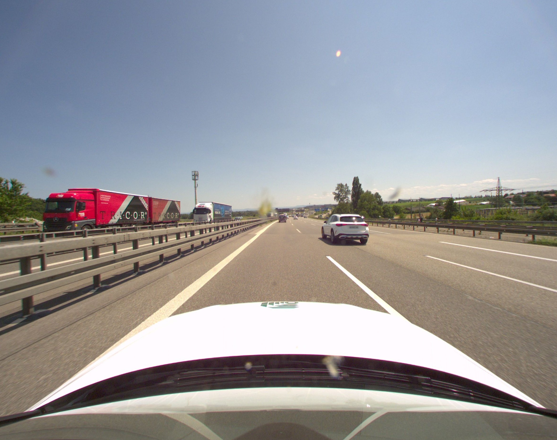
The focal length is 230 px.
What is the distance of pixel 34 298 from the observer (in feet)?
11.9

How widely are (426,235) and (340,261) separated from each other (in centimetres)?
1358

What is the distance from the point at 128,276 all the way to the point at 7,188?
42.9 metres

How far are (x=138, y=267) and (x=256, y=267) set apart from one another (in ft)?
11.9

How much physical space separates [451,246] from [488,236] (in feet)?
29.8

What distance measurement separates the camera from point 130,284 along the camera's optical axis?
5.30 meters

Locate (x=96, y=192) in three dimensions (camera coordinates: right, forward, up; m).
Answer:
(-17.04, 21.31, 2.55)

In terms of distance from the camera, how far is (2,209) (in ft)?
101

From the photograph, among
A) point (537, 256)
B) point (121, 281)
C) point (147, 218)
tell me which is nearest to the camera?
point (121, 281)

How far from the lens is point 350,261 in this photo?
766cm

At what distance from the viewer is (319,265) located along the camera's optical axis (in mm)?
7089

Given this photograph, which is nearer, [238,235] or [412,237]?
[412,237]

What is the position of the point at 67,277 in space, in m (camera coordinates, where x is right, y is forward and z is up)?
(-3.52, 3.83, -0.94)

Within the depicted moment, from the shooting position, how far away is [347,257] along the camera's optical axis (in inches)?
330

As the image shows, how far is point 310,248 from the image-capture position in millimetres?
10546

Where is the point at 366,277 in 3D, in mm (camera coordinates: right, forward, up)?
(2125, 5627, -1373)

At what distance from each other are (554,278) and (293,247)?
8030 mm

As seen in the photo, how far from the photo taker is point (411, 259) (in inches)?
318

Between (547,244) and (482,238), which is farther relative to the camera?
(482,238)

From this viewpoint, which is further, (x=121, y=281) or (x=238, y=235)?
(x=238, y=235)

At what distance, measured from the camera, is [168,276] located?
19.1 ft

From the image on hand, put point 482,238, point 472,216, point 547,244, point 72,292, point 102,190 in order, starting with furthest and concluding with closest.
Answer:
point 472,216, point 102,190, point 482,238, point 547,244, point 72,292

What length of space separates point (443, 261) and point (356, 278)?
4.00 metres
